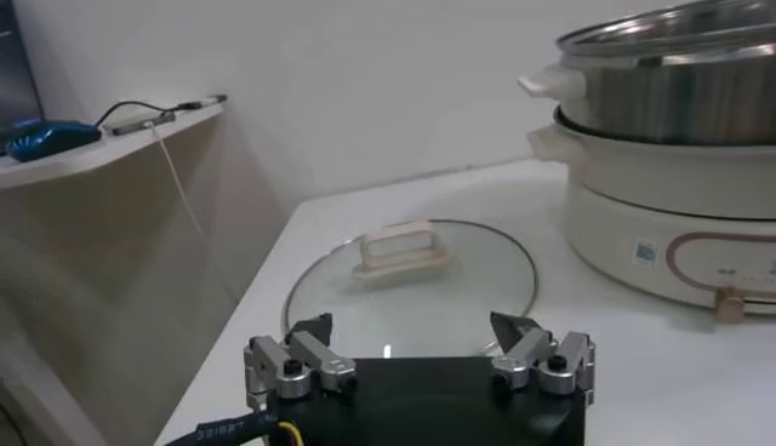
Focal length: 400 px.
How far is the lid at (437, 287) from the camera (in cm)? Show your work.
Actual span ≈ 28.3 cm
Opposite edges: (293, 290), (538, 286)
Span in pixels = √((538 − 293)² + (290 − 286)²) = 245 px
Depth = focal length × actual span ÷ span in pixels = 400 × 28.3 ÷ 245 = 46.2 cm
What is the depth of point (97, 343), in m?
0.982
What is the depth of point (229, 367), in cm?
39.1
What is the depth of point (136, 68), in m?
0.705
